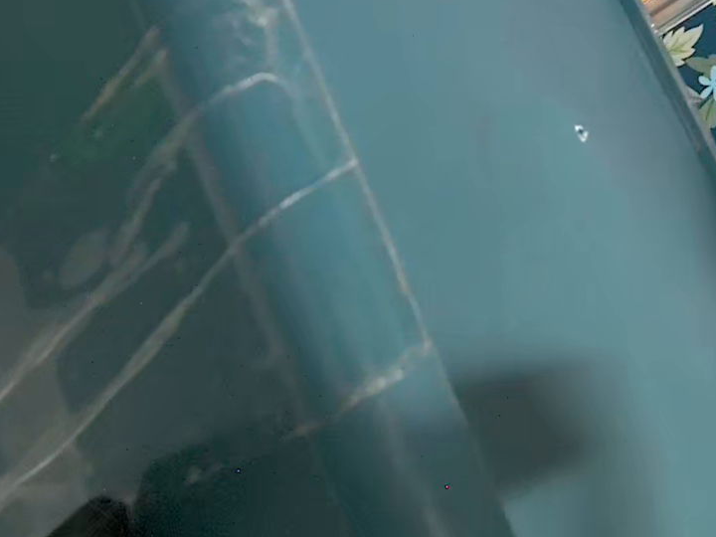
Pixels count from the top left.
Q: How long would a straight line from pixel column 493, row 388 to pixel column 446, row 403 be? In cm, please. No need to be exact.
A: 3
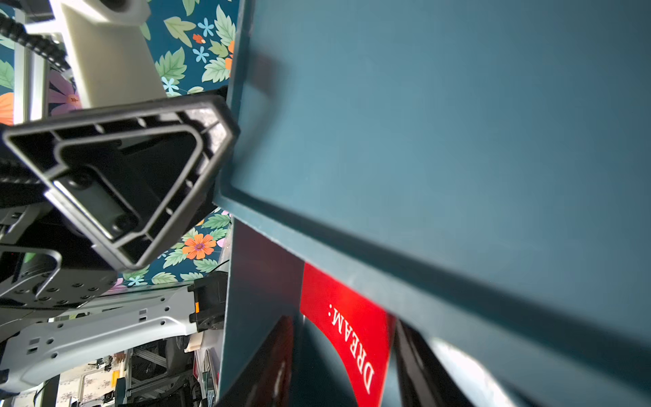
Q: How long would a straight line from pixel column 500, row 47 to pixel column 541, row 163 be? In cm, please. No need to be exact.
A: 2
